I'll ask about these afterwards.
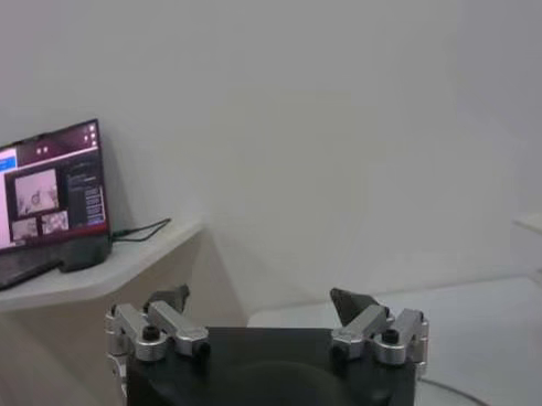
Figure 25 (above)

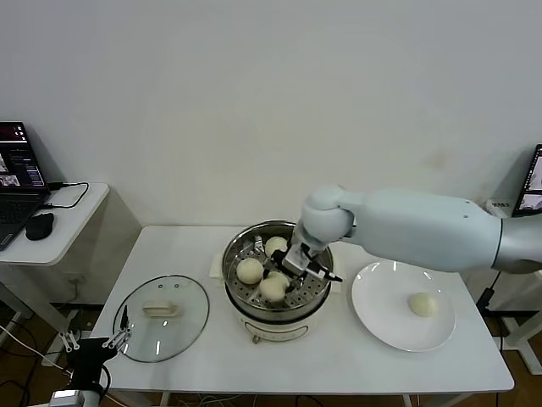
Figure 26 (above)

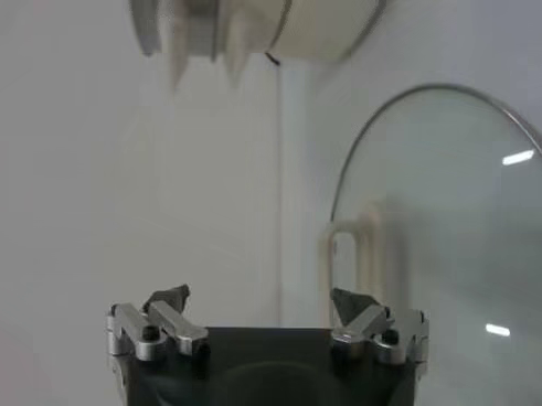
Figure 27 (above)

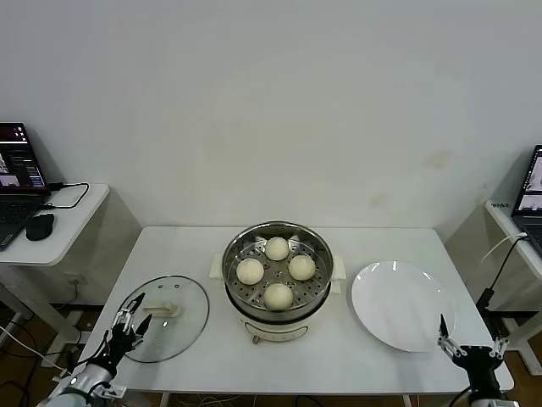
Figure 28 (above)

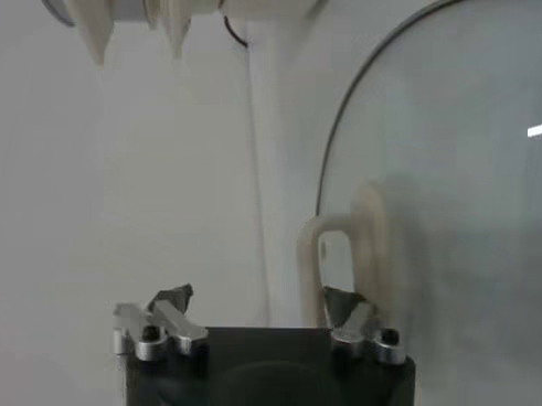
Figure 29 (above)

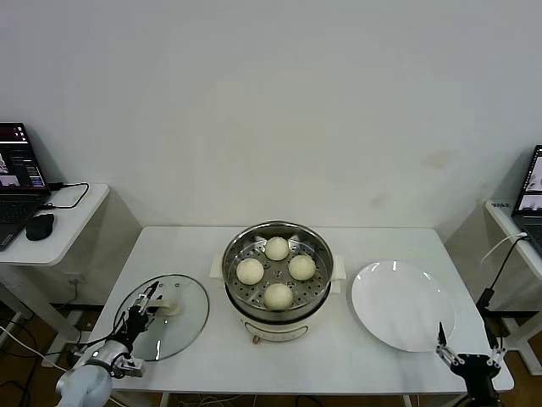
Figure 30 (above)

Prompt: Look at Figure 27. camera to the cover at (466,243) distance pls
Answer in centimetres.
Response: 23.9 centimetres

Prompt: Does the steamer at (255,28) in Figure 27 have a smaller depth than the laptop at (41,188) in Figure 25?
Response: Yes

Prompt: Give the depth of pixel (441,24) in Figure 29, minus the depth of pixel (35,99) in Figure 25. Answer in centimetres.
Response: -59.0 centimetres

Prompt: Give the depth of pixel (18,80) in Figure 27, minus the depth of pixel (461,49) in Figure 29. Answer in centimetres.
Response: 43.5 centimetres

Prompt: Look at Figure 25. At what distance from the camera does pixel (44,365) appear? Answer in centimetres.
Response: 86.0 centimetres

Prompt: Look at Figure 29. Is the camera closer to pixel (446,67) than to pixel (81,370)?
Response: Yes

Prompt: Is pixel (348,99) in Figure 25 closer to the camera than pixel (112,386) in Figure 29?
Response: No

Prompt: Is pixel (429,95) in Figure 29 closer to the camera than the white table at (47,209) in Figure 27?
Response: Yes

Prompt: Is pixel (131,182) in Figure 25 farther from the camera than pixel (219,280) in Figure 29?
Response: Yes

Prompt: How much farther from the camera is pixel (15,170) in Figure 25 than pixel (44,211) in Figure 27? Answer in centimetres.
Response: 17.8 centimetres

